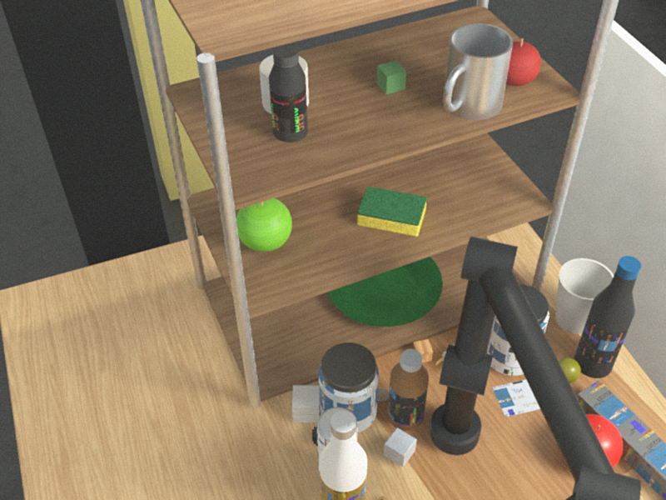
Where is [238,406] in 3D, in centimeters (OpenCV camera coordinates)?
(-14.3, 23.7, 125.1)

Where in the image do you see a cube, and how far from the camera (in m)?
(305, 403), 1.206 m

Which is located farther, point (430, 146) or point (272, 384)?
point (272, 384)

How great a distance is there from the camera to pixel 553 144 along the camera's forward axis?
284.2 centimetres

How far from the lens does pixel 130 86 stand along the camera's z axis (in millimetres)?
2095

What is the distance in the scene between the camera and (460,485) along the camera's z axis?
1.157 metres

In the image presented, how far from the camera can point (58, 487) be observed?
45.77 inches

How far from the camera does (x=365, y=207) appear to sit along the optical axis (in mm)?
1202

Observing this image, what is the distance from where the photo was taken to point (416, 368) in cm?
112.6

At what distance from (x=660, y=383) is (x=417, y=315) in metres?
0.623

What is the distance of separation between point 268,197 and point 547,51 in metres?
2.546

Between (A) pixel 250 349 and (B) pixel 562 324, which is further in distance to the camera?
(B) pixel 562 324

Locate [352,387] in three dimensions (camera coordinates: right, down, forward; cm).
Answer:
(2.7, 18.9, 112.8)

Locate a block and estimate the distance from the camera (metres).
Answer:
(400,447), 1.163 metres

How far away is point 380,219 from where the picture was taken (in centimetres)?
119.5

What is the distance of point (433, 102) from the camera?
3.563 feet

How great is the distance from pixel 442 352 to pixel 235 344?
0.332 meters

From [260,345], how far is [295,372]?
0.254ft

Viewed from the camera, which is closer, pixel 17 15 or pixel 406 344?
pixel 406 344
